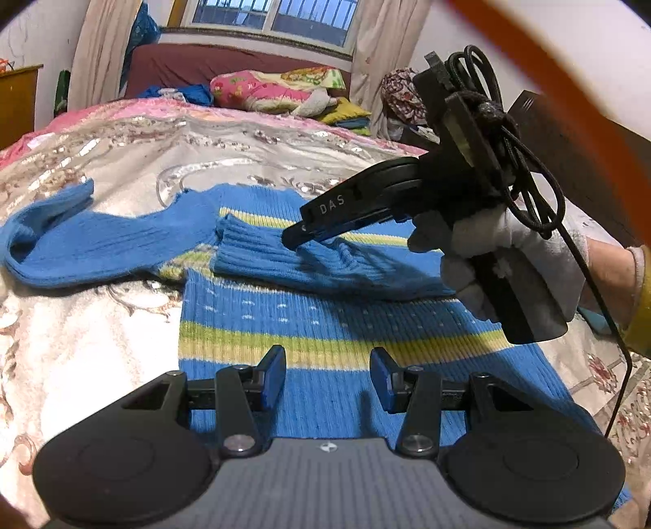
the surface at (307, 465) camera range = 5.4 centimeters.
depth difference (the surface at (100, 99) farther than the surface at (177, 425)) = 124.4 centimeters.
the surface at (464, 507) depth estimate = 3.9 centimeters.
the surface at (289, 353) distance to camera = 18.0 centimeters.
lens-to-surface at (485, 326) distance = 26.7 centimeters.
